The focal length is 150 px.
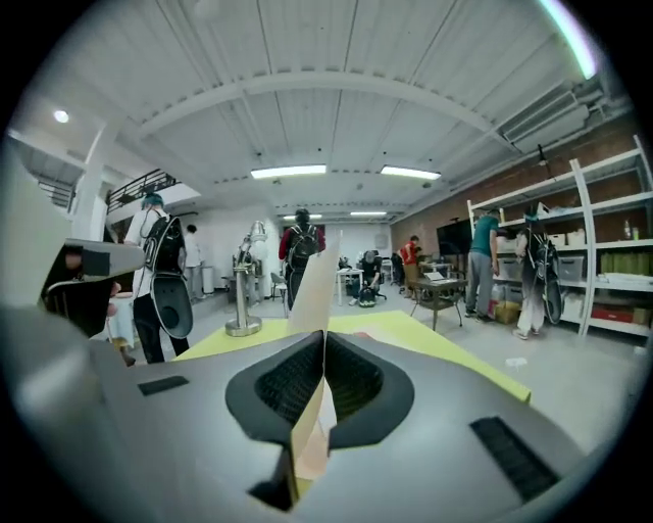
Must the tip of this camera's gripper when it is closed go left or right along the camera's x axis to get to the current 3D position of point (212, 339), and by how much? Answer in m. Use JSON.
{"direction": "left", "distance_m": 0.401}

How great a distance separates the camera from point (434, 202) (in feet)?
12.209

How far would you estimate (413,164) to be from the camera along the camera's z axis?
8.484ft

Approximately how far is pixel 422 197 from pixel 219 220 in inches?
242.55

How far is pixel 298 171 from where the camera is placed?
2.189 metres

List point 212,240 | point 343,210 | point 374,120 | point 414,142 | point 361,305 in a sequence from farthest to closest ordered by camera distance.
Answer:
point 343,210 → point 212,240 → point 361,305 → point 414,142 → point 374,120

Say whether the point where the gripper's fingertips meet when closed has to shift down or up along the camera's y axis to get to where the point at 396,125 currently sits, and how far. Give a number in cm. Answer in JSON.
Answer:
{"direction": "up", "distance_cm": 193.7}

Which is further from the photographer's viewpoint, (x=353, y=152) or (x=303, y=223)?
(x=353, y=152)

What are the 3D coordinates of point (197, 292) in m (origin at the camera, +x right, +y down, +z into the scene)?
(-2.945, 0.775, 2.866)

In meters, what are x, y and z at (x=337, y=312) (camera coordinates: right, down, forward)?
(0.205, 1.034, 2.884)

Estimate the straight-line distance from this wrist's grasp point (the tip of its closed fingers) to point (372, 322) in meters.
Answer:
0.580

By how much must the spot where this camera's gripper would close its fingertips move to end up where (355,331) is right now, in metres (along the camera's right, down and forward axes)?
(0.114, 0.217, 0.428)

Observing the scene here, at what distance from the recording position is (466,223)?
2498mm

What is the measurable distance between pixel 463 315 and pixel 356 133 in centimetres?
331.9

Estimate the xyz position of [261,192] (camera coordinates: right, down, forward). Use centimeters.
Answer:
(-165.7, -169.0, 358.9)

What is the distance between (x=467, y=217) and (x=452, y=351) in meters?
3.960

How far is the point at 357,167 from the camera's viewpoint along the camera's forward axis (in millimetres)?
2776

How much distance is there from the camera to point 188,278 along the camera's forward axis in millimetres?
2732

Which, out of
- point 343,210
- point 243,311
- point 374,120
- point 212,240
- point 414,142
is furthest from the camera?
point 343,210

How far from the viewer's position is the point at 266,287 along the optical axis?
13.359ft

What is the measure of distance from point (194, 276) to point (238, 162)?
2.611 meters

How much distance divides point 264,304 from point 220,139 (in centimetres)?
343.3

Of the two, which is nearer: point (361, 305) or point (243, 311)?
point (243, 311)

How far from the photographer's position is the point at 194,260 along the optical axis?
9.037ft

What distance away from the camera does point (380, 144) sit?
2.099 m

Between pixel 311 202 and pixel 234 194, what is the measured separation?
223.5cm

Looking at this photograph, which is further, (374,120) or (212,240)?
(212,240)
